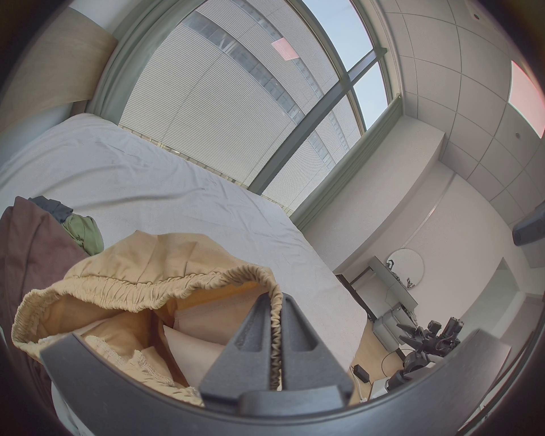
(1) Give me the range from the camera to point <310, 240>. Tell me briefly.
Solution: Point <310, 240> sits about 7.1 ft away.
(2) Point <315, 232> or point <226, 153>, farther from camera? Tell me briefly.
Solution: Point <315, 232>, by depth.
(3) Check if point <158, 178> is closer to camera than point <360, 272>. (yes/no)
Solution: yes
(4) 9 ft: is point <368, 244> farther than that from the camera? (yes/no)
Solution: no
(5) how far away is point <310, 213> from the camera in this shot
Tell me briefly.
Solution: I'd say 6.7 ft.
